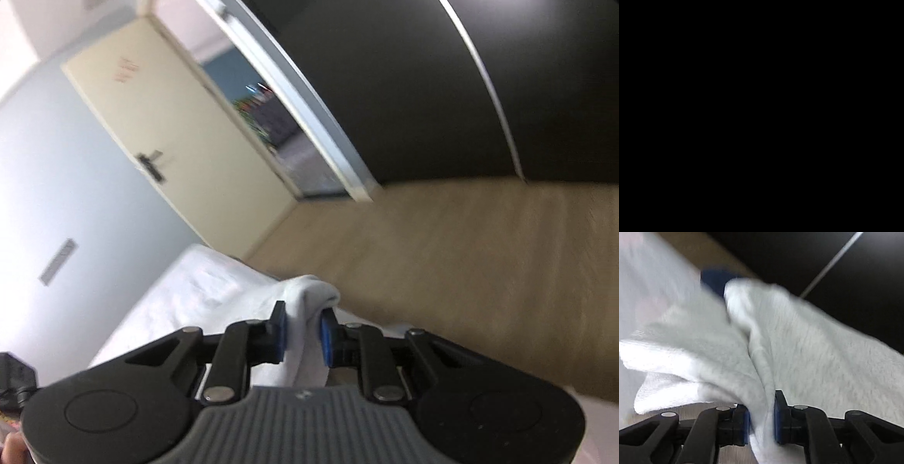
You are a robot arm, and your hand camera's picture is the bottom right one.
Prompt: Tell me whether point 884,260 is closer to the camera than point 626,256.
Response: no

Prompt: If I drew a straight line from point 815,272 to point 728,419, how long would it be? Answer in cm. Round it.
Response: 123

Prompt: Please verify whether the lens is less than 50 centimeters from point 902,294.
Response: no

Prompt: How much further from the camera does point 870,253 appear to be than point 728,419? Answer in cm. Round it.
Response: 94

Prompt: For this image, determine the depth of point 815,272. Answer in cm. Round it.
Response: 123

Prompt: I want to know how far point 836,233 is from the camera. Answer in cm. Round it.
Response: 107

